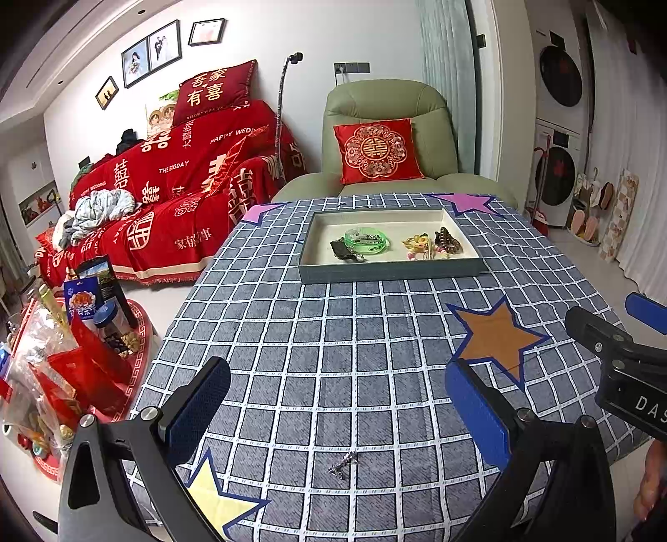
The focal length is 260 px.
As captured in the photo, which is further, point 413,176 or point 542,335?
point 413,176

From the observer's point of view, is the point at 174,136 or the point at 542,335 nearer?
the point at 542,335

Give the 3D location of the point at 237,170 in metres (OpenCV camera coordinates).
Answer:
(-0.447, -0.518, 1.017)

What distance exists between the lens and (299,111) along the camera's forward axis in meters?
1.587

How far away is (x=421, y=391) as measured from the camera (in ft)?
0.796

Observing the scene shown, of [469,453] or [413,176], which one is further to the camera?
[413,176]

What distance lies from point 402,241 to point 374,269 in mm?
129

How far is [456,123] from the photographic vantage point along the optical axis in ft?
3.871

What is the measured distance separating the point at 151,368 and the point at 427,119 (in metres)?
1.613

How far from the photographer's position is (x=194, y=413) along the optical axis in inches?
2.91

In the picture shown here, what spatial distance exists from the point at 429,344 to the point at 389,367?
2.30 inches

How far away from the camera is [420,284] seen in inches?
14.85

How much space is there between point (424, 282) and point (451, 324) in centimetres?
9.3

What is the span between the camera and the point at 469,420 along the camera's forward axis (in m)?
0.080

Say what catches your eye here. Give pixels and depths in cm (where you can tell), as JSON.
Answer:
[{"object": "green bangle", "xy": [367, 242]}, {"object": "brown coil hair tie", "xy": [448, 244]}, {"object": "black clip", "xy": [340, 251], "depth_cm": 44.0}, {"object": "red-covered sofa", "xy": [166, 195], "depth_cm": 154.3}, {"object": "grey tray", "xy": [387, 273], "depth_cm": 38.3}]

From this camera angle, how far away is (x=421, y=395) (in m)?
0.239

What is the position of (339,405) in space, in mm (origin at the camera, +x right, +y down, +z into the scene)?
(3, 123, 242)

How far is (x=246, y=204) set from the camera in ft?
3.584
